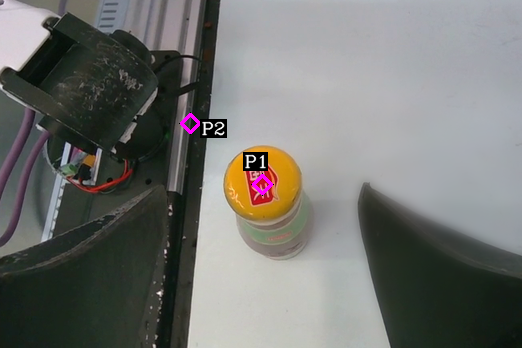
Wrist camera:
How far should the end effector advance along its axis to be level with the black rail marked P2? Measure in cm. 17.6 cm
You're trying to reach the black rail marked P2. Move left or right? Left
